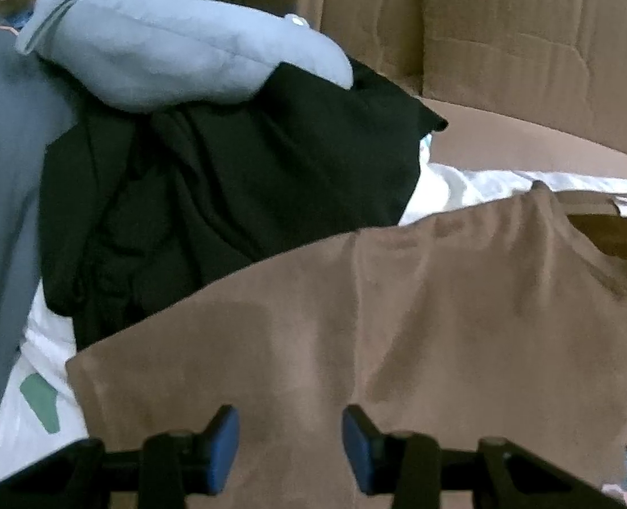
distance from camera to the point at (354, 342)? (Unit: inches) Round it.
~9 in.
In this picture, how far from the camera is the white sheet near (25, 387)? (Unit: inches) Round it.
~10 in.
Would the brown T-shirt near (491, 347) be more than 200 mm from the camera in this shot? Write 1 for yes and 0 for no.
1
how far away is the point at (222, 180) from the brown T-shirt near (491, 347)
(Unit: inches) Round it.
~8 in.
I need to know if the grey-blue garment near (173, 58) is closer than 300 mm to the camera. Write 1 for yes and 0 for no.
1
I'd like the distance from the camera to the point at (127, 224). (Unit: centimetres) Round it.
~26 cm.
